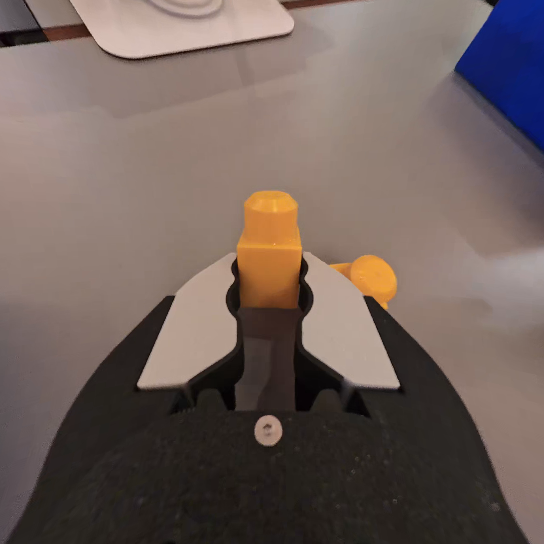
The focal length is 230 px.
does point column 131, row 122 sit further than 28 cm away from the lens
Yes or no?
No.
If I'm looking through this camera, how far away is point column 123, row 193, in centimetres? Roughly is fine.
17 cm.
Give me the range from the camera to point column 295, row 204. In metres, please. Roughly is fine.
0.11 m.
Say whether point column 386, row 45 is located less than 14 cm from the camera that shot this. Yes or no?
No.
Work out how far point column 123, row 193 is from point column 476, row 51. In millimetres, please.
449 mm.
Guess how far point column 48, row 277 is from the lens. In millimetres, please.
143 mm.
